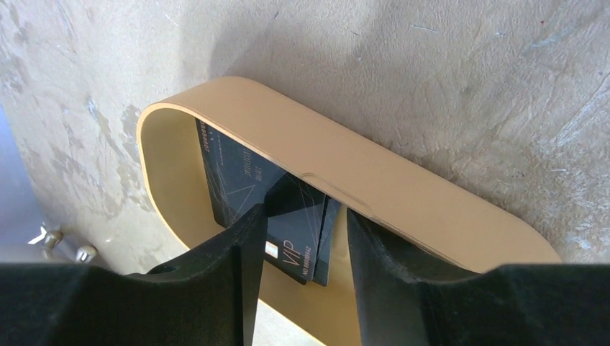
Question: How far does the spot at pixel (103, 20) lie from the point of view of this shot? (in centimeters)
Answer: 17.6 cm

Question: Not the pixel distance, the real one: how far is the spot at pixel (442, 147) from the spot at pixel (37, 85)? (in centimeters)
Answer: 32.9 cm

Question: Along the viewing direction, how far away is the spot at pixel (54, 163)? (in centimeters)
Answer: 35.6 cm

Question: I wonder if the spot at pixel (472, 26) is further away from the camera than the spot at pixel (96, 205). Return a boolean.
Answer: False

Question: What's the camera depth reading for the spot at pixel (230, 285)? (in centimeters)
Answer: 7.9 cm

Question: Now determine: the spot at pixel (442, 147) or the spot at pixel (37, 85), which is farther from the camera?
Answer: The spot at pixel (37, 85)

